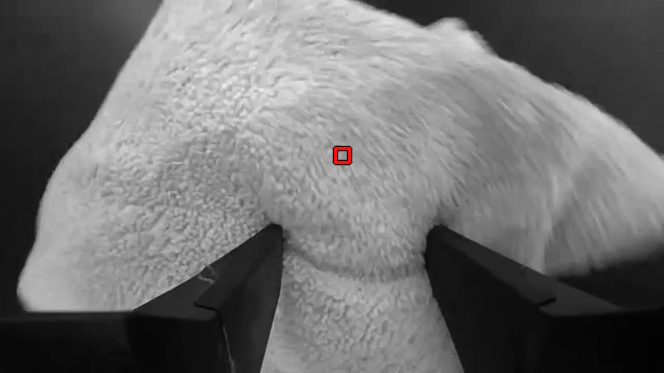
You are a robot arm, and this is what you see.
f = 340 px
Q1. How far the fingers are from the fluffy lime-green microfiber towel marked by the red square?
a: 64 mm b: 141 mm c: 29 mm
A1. c: 29 mm

